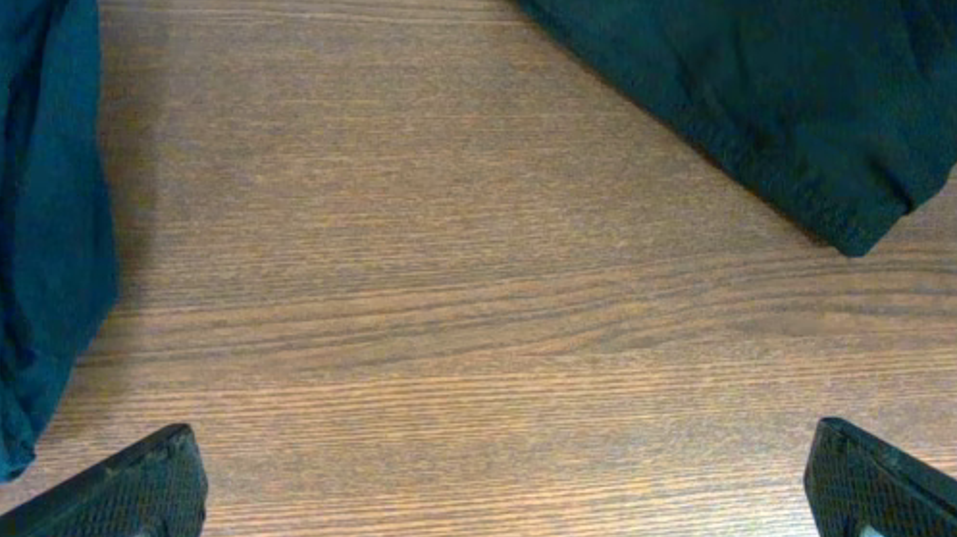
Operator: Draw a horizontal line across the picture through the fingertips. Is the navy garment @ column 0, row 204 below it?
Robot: no
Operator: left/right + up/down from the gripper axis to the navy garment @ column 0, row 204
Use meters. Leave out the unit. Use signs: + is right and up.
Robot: -0.192, -0.020
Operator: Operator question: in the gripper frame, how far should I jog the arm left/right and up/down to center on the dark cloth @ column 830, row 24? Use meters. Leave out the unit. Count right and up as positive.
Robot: 0.168, 0.029
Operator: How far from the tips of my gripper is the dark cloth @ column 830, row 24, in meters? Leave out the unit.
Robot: 0.320
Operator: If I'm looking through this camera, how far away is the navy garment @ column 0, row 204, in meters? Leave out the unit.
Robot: 0.234
